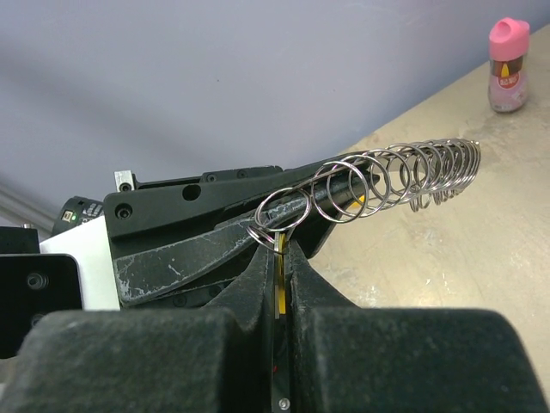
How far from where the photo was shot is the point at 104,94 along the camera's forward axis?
475 mm

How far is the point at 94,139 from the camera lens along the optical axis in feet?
1.696

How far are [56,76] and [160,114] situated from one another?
0.139m

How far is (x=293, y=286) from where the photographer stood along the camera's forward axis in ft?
0.305

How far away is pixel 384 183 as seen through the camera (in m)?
0.133

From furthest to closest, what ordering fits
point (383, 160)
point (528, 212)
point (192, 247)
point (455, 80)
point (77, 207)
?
point (455, 80) > point (528, 212) > point (77, 207) > point (192, 247) > point (383, 160)

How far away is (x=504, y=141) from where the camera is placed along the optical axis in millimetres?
475

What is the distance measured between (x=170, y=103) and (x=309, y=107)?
0.226m

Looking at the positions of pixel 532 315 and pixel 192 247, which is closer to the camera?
pixel 192 247

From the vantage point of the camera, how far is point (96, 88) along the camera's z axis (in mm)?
467

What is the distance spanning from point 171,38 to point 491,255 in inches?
19.48

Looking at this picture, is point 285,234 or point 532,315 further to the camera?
point 532,315

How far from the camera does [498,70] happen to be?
1.469 feet

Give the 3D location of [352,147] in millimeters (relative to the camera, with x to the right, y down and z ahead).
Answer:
(131, -115, 614)

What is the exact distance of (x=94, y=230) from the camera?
17.0 cm

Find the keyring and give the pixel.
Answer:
[387, 181]

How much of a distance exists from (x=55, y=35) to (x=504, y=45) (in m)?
0.559

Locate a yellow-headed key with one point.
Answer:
(279,288)

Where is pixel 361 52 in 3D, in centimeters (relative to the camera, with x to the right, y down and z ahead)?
(12.8, -25.0, 53.0)
